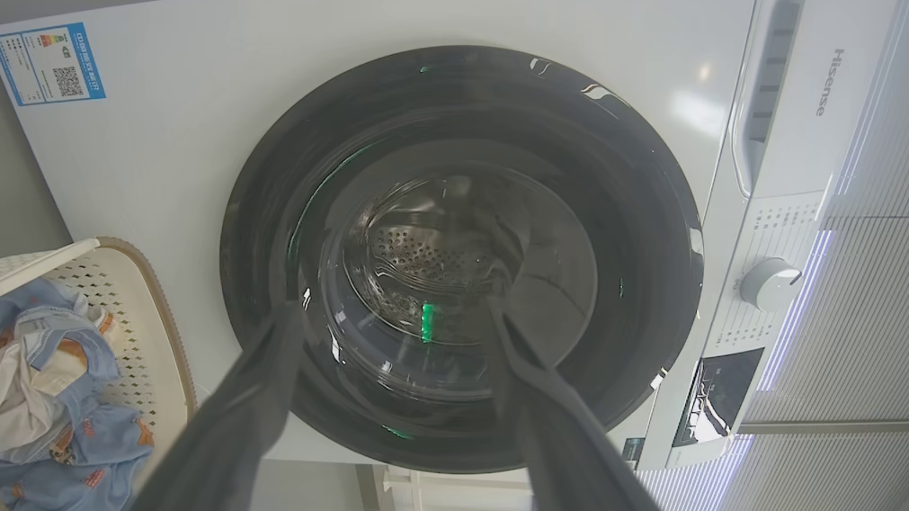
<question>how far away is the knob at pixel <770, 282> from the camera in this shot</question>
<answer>0.412 meters</answer>
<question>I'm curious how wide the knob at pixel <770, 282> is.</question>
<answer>0.052 meters</answer>
